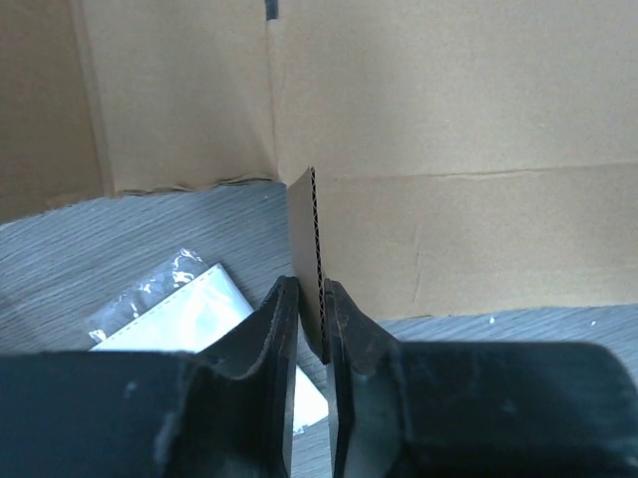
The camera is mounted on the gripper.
The forward offset of the box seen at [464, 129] from the gripper's fingertips along the gripper's axis is 5.7 centimeters.
The lateral correction needed for the box is to the right.
